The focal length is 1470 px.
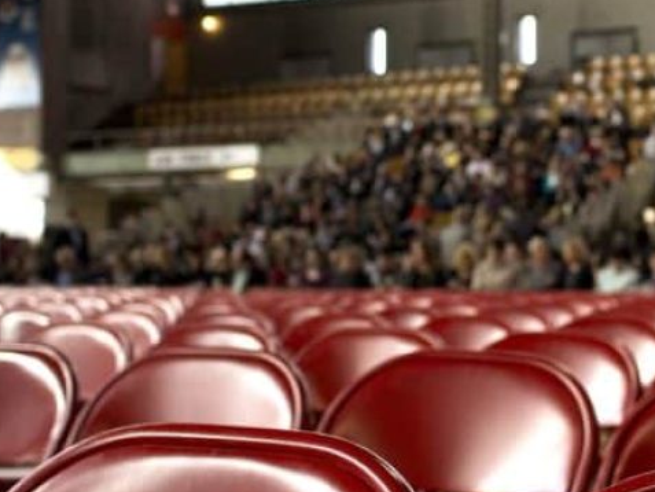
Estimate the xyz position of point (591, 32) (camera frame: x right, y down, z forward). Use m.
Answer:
(5.49, -4.47, 30.18)

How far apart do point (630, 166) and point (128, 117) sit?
16321 mm

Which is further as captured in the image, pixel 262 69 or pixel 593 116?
pixel 262 69

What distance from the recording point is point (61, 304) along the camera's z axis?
10357 millimetres

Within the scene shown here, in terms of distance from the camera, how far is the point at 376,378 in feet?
11.3

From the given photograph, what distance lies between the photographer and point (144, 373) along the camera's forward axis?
3.88m

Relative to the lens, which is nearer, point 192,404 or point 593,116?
point 192,404

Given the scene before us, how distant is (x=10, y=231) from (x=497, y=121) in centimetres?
1385

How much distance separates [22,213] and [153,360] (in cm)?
3057

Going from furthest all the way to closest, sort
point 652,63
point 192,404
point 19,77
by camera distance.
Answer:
point 19,77 > point 652,63 > point 192,404

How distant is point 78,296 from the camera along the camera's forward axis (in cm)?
1266

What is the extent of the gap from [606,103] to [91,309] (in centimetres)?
1668

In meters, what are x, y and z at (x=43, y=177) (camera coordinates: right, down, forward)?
(-6.05, -1.48, 32.54)

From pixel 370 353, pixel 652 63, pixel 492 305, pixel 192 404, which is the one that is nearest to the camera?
pixel 192 404

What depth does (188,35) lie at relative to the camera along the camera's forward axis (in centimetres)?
3582

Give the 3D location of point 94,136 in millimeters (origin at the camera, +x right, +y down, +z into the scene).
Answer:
(-4978, -2364, 32396)

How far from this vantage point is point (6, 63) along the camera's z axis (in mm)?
33507

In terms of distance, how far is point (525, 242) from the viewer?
18921 mm

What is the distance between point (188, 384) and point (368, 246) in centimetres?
1735

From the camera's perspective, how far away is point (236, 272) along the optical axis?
2088 centimetres

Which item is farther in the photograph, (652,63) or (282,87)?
(282,87)

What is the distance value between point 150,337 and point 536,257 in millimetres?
9213

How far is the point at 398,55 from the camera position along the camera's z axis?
3292cm
